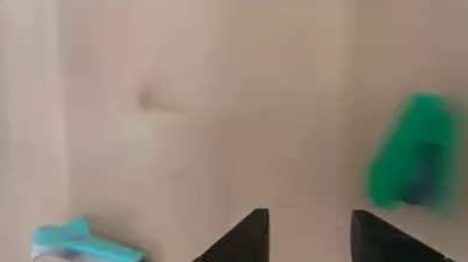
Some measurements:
<question>Up or down, and how much, to bring the fingers in line with the teal staple remover in the wrist camera picture?</question>
<answer>4.8 cm down.</answer>
<question>Quick one: lateral offset from the jaws to the teal staple remover?</question>
<answer>8.8 cm to the left.</answer>
<question>How much farther forward along the gripper's axis is the teal staple remover than the fingertips?</question>
<answer>Approx. 5.1 cm.</answer>
